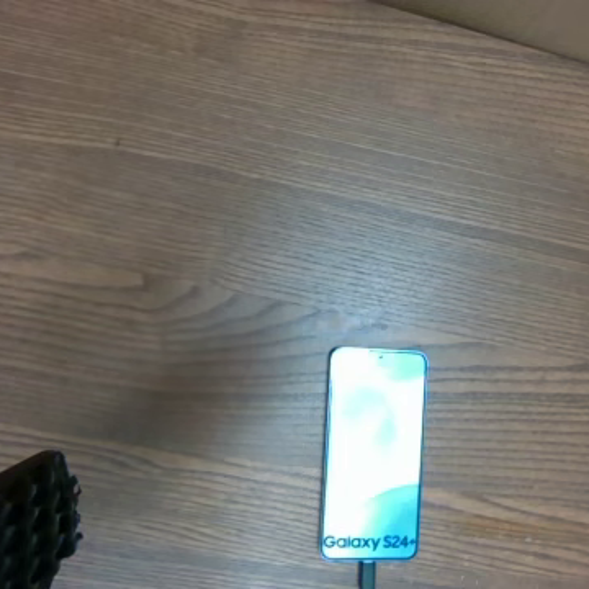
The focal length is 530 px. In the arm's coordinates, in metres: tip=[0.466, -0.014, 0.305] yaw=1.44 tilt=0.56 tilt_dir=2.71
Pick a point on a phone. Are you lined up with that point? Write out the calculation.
Phone: pixel (378, 377)
Where the gripper would land: (252, 371)
Gap right in the picture ~ 0.094 m
Gap up in the picture ~ -0.003 m
Picture right, in the arm's axes = (cos(yaw), sin(yaw)) = (cos(1.44), sin(1.44)) = (0.130, 0.991)
Picture up, in the arm's axes = (-sin(yaw), cos(yaw)) = (-0.991, 0.130)
Move = gap right * picture right + gap up * picture up = 0.094 * (0.130, 0.991) + (-0.003) * (-0.991, 0.130) = (0.015, 0.093) m
Target = tip + move = (0.466, -0.014) + (0.015, 0.093) = (0.481, 0.079) m
Length of the move = sqrt(0.015**2 + 0.093**2) = 0.094 m
Lined up (within 0.02 m)? 0.094 >= 0.02, so no
